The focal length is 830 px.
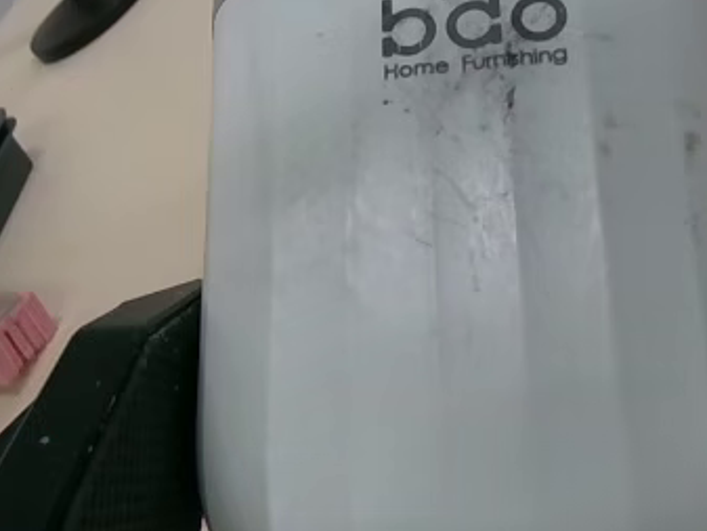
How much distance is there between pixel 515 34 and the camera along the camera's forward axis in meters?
0.082

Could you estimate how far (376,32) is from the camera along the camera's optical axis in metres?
0.087

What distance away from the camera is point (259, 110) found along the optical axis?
0.290 ft

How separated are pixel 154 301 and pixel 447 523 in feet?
0.130

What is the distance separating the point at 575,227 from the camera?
0.243 ft

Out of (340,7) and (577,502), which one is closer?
(577,502)

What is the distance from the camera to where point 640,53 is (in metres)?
0.080

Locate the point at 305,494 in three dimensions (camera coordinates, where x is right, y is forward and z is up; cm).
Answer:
(-0.4, 7.3, -2.0)

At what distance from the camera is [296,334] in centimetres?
7.8

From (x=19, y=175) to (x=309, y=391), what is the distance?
0.407m

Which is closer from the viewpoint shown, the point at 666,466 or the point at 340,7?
the point at 666,466

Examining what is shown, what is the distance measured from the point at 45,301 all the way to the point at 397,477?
302 mm

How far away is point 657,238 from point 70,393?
0.053m

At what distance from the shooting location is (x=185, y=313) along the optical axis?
0.087 meters

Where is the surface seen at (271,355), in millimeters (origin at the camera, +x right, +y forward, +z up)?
(-7, 78, -8)

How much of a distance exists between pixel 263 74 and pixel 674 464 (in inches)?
2.24

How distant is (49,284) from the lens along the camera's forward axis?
0.353 meters

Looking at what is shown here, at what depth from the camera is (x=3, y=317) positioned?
31.6 cm

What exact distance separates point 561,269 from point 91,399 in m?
0.042

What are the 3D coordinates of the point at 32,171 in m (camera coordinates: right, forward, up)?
(-0.173, 0.458, 0.051)
